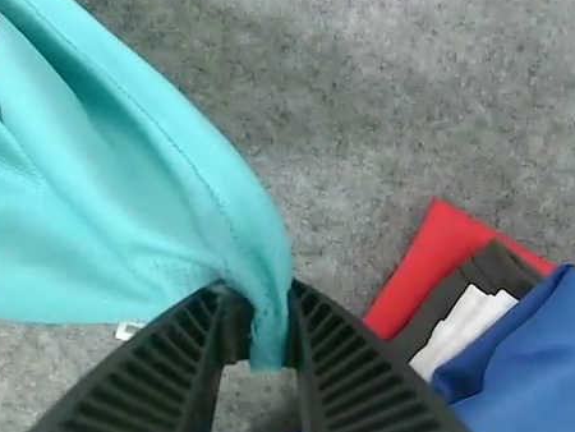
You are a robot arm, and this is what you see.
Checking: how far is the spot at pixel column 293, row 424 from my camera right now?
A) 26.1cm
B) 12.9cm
A)
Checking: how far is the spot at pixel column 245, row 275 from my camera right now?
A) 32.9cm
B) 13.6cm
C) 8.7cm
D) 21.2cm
B)
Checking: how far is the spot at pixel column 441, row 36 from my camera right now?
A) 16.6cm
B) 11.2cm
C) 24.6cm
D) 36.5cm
C)
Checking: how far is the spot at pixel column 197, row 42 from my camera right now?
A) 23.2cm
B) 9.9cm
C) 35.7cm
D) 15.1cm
A)
